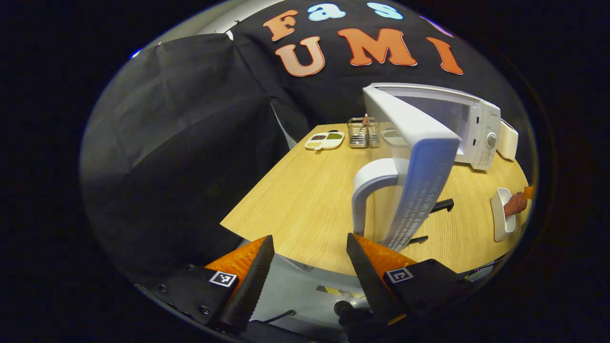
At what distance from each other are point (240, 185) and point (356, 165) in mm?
688

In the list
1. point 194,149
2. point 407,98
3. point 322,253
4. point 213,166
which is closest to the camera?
point 322,253

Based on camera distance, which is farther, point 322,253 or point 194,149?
point 194,149

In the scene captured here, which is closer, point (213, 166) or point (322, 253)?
point (322, 253)

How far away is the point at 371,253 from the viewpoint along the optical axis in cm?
9.7

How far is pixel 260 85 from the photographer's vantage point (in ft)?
2.799

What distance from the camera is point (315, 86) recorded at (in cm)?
76.8

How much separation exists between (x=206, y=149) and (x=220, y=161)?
118mm

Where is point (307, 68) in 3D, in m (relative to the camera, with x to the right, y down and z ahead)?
(0.012, -0.703, 0.684)

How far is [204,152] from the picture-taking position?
61.8 cm

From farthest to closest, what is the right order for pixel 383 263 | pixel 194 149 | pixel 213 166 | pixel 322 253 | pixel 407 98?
pixel 213 166 > pixel 194 149 > pixel 407 98 > pixel 322 253 > pixel 383 263

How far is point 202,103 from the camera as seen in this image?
1.823 feet

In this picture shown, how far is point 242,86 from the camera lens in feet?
2.426

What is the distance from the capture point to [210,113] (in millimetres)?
606

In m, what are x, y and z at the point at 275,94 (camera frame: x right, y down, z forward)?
(-0.209, -0.640, 0.916)

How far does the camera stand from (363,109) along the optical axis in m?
0.758

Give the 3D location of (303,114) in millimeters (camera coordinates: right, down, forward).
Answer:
(-9, -494, 1019)

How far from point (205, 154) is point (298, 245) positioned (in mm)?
654

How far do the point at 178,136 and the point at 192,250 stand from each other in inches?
27.52

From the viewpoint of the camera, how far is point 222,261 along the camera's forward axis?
0.275 ft

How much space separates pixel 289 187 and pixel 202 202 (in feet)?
1.768

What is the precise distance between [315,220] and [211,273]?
10.47 inches
